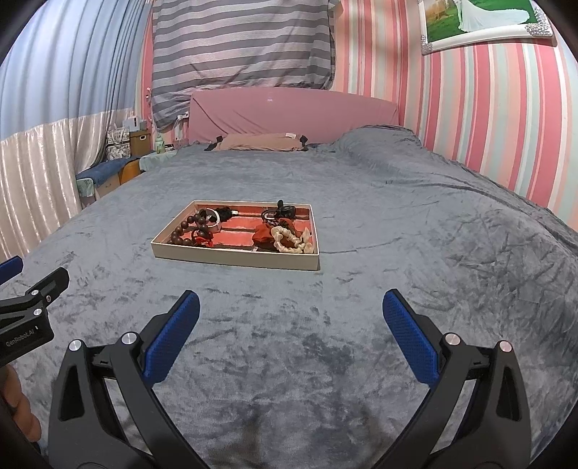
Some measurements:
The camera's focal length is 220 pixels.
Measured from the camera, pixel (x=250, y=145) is 161.5 centimetres away.
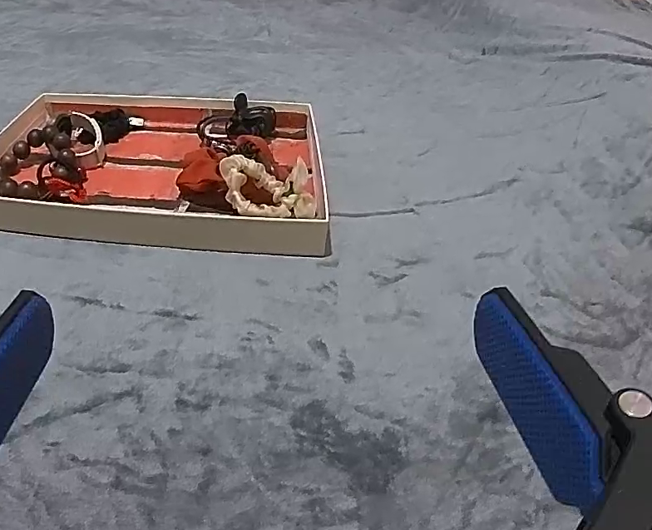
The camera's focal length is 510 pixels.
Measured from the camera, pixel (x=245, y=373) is 31.5 centimetres away.
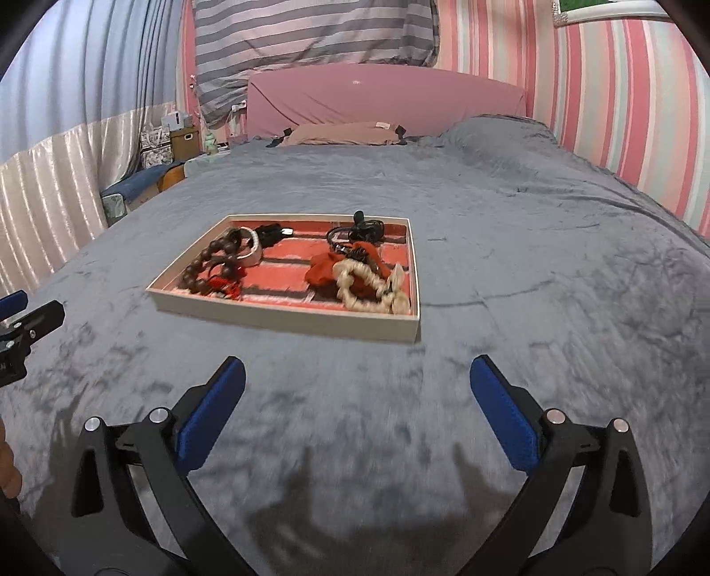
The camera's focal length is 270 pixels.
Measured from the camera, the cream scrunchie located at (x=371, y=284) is 29.9 centimetres away.
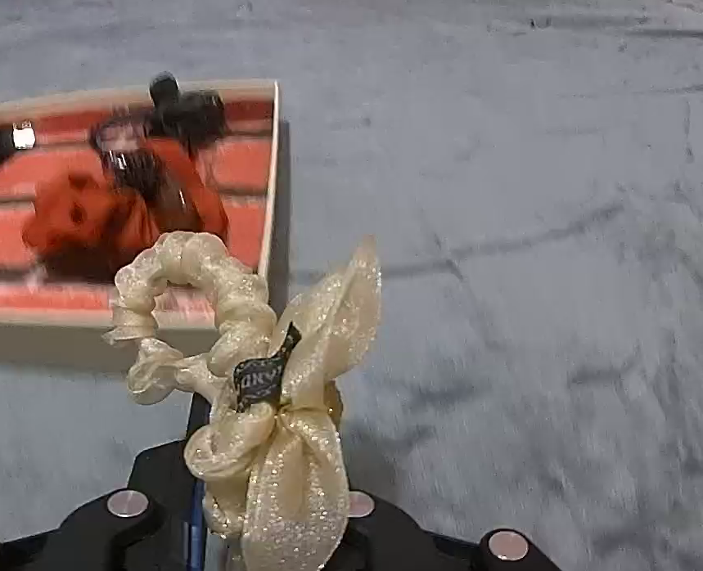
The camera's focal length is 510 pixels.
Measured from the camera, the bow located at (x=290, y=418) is 8.2 centimetres away.
